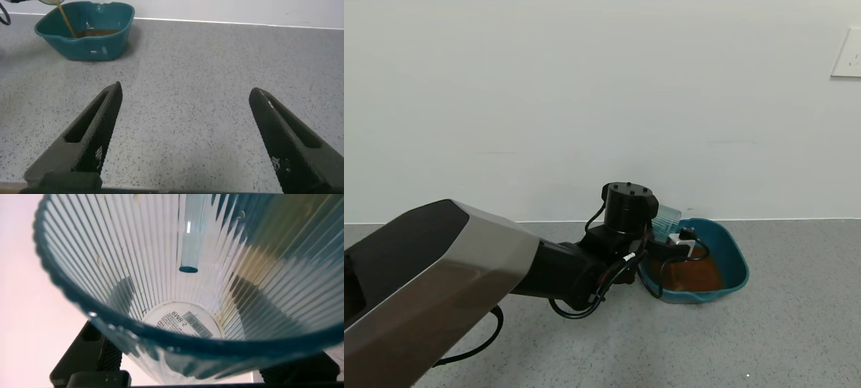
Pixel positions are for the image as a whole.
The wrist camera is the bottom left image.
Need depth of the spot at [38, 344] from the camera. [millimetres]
275
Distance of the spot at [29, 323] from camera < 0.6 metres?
Yes
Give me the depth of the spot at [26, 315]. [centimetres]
28.3
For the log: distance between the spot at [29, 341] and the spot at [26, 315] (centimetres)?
4.3
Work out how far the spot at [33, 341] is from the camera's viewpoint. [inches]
10.9
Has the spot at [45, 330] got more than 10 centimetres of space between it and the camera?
Yes
